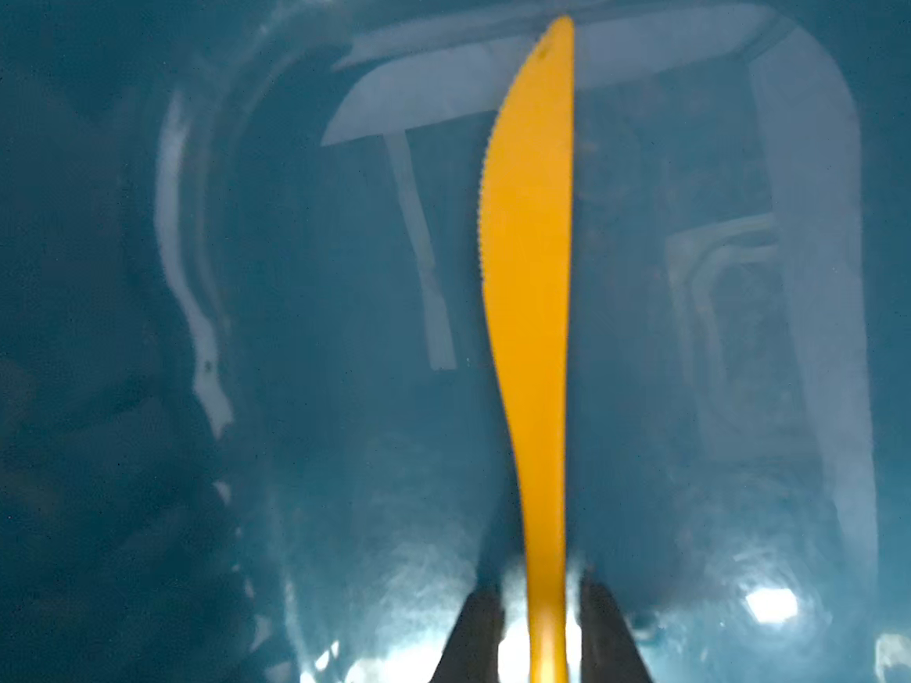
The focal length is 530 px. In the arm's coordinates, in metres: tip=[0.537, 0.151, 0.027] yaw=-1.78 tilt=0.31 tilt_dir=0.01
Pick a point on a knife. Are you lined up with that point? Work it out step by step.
Knife: at (530, 250)
Spot straight below the gripper: (524, 618)
Gap right in the picture ≈ 0.001 m
Gap up in the picture ≈ 0.061 m
Picture right, in the arm's axes = (cos(yaw), sin(yaw)) = (cos(-1.78), sin(-1.78)) = (-0.208, -0.978)
Picture up, in the arm's axes = (-sin(yaw), cos(yaw)) = (0.978, -0.208)
Move = gap right × picture right + gap up × picture up = 0.001 × (-0.208, -0.978) + 0.061 × (0.978, -0.208) = (0.059, -0.014) m
Goal = tip + move = (0.537, 0.151) + (0.059, -0.014) = (0.596, 0.137) m
Distance to move = √(0.059² + (-0.014)²) = 0.061 m
Lined up (within 0.02 m)? 0.061 ≥ 0.02, so no
